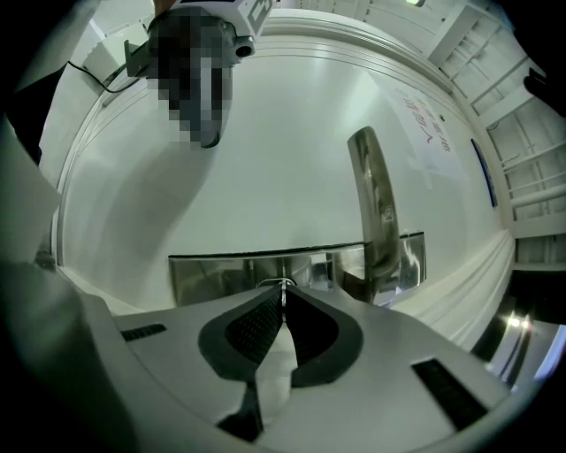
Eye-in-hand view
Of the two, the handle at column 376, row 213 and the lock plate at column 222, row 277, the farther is the lock plate.
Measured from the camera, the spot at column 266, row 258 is 121mm away.
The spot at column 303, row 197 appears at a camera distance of 140mm.
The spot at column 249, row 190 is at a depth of 137mm.
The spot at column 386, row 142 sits 146mm from the camera.
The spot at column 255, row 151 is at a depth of 138mm.
